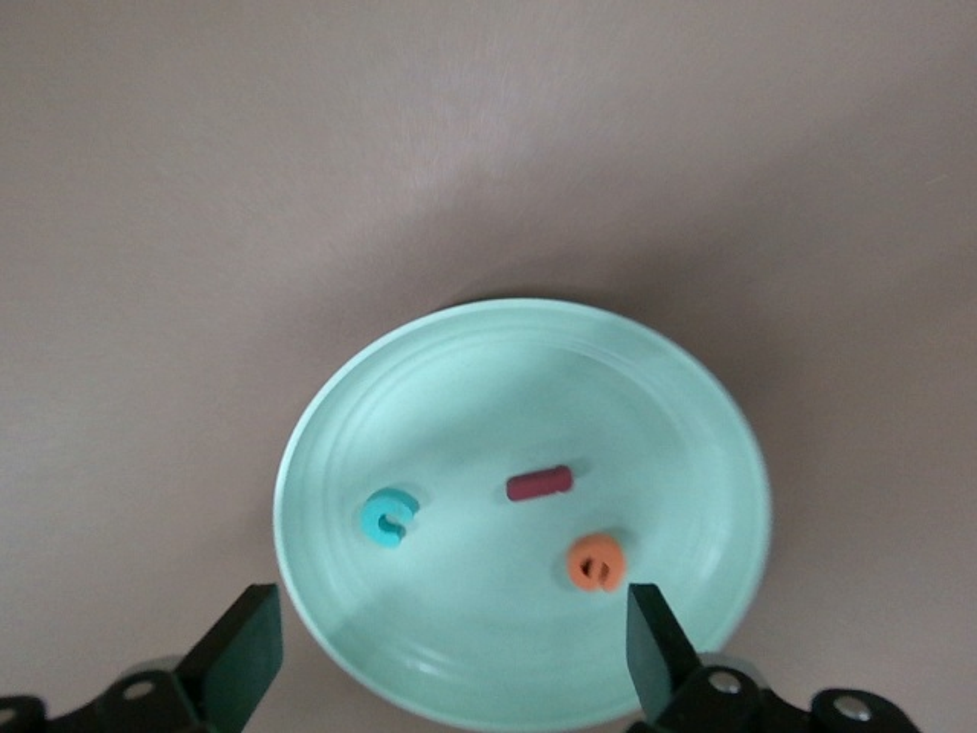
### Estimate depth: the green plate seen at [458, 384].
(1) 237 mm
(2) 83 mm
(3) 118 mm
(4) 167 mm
1

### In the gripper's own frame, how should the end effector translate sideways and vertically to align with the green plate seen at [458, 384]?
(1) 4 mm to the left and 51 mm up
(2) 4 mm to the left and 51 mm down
1

